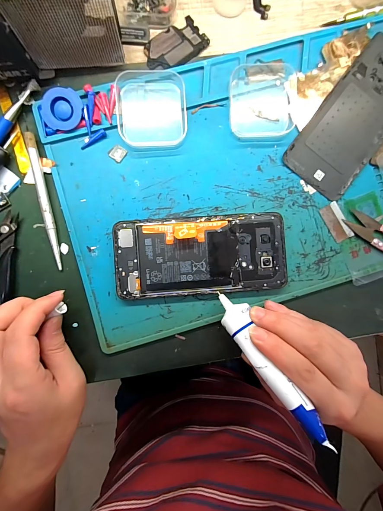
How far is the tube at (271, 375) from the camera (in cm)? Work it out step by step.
Edges: (223, 294), (320, 444)
Real size parallel to the image plane ≈ 14.1 cm
Size in pixels = √((320 − 223)² + (444 − 294)²) = 179 px
Focal length ≈ 250 px
Distance from the camera = focal length × real size / size in pixels = 250 × 14.1 / 179 = 19.7 cm
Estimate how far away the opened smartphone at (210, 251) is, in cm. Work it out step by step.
Edges: (114, 261), (284, 249)
Real size parallel to the image plane ≈ 16.3 cm
Size in pixels = √((284 − 114)² + (261 − 249)²) = 170 px
Distance from the camera = focal length × real size / size in pixels = 250 × 16.3 / 170 = 24.0 cm
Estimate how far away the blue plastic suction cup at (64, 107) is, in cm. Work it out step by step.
Edges: (62, 87), (62, 132)
Real size parallel to the image plane ≈ 4.2 cm
Size in pixels = 132 − 87 = 45 px
Distance from the camera = focal length × real size / size in pixels = 250 × 4.2 / 45 = 23.3 cm
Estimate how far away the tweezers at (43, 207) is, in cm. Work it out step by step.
Edges: (27, 131), (60, 271)
Real size parallel to the image plane ≈ 13.3 cm
Size in pixels = √((60 − 27)² + (271 − 131)²) = 144 px
Distance from the camera = focal length × real size / size in pixels = 250 × 13.3 / 144 = 23.1 cm
